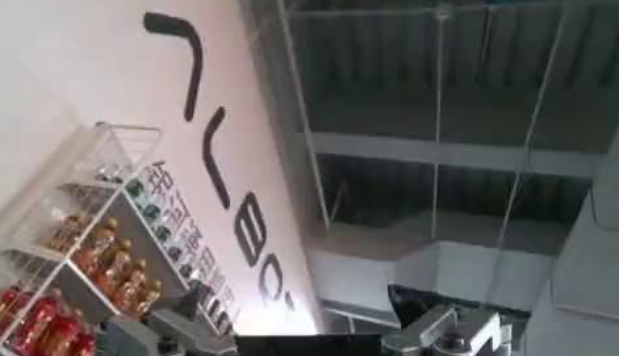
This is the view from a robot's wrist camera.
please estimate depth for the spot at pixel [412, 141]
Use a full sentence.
The depth of the spot at pixel [412, 141] is 9.4 feet.

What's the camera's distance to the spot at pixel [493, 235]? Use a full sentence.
From where the picture was taken, the spot at pixel [493, 235] is about 10.7 feet away.

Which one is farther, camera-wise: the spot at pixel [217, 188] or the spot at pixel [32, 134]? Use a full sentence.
Measured from the camera, the farther of the spot at pixel [217, 188] and the spot at pixel [32, 134] is the spot at pixel [217, 188].

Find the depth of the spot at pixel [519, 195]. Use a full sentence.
The depth of the spot at pixel [519, 195] is 10.5 feet.

